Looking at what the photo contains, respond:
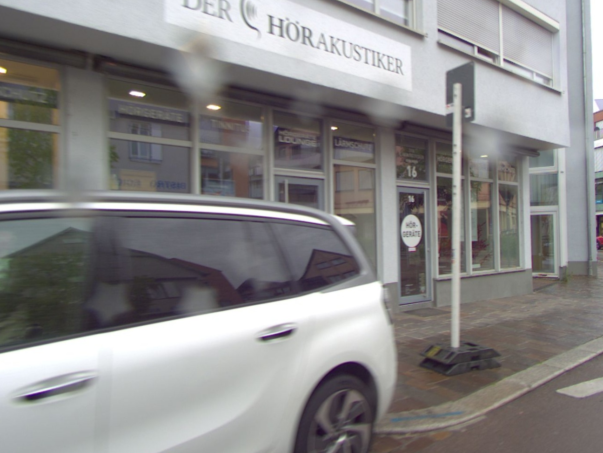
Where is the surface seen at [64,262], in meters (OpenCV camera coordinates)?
(-0.92, 0.13, 1.80)

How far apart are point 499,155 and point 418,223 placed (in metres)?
4.33

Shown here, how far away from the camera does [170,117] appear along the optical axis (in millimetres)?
5934

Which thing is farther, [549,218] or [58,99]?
[549,218]

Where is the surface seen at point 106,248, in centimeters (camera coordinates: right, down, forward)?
(-82, 9, 195)

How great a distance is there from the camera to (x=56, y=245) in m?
1.88

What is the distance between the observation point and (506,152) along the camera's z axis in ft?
36.3

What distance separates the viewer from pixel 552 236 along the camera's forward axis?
17.2 m

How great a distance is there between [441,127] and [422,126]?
2.56ft

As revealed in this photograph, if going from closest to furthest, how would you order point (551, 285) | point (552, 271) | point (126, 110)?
point (126, 110), point (551, 285), point (552, 271)

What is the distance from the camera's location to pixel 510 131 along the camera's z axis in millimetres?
9163

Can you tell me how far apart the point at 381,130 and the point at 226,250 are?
635cm

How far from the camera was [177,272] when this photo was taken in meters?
3.51

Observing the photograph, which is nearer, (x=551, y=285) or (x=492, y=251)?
(x=492, y=251)

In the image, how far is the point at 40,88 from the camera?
501 centimetres

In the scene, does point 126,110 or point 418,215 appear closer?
point 126,110

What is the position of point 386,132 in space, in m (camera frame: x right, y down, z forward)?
(1.54, -1.63, 8.27)

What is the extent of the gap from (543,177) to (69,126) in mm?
16975

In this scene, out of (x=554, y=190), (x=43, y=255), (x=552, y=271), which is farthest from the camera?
(x=554, y=190)

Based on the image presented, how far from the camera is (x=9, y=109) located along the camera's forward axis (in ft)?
18.5

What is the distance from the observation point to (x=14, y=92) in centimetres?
485

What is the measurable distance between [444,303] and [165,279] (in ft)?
22.3

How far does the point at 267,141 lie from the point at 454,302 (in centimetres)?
516
